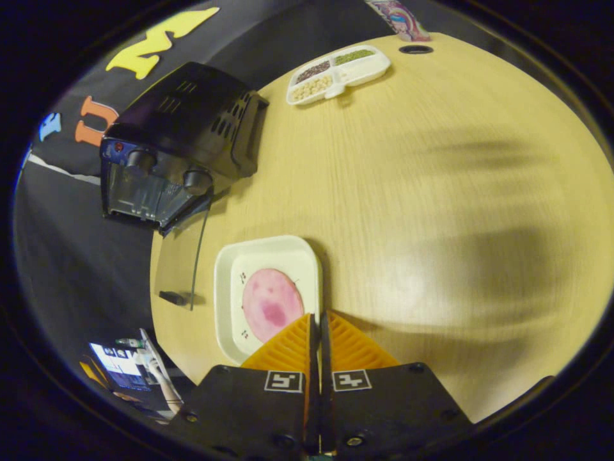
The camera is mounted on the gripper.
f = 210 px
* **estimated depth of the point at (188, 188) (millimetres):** 206
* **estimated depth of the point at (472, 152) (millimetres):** 104
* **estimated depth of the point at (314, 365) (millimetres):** 81
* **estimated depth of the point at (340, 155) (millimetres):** 179
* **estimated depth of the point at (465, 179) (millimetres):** 107
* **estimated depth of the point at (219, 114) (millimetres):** 214
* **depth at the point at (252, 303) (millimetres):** 194
